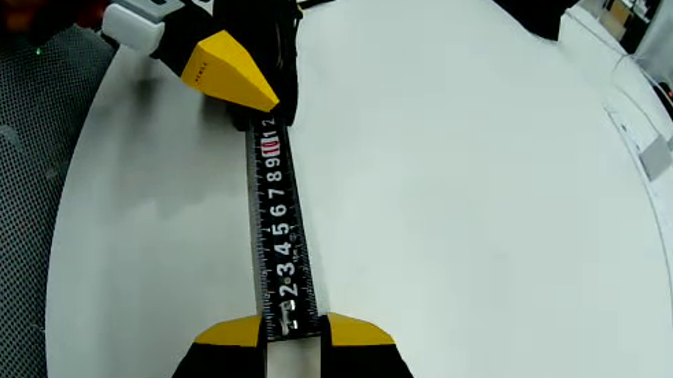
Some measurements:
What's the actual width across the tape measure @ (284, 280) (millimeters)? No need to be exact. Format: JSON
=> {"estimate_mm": 22}
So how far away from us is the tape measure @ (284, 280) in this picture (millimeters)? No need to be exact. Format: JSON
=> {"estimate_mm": 110}
